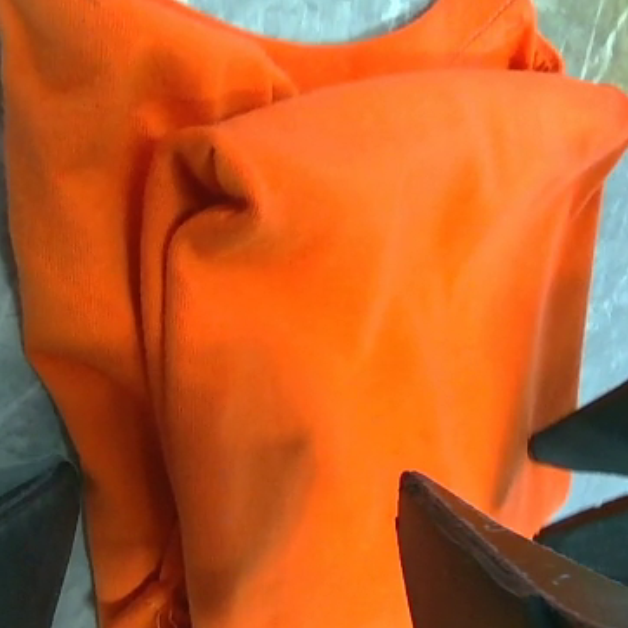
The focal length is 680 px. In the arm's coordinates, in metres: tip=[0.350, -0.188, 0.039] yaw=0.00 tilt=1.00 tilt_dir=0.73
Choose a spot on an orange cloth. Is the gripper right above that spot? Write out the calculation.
Orange cloth: pixel (304, 261)
Going straight down, the gripper lands at: (229, 483)
Offset right in the image ≈ 0.022 m
Offset up in the image ≈ 0.047 m
Image right, in the arm's axes = (cos(yaw), sin(yaw)) = (cos(0.00), sin(0.00)) = (1.000, 0.000)
Image up, in the arm's axes = (-sin(yaw), cos(yaw)) = (0.000, 1.000)
Move = offset right * image right + offset up * image up = 0.022 * (1.000, 0.000) + 0.047 * (0.000, 1.000) = (0.022, 0.047) m
Goal = tip + move = (0.350, -0.188) + (0.022, 0.047) = (0.372, -0.141) m
Distance to move = sqrt(0.022^2 + 0.047^2) = 0.052 m
Lined up (within 0.02 m)? 0.052 >= 0.02, so no
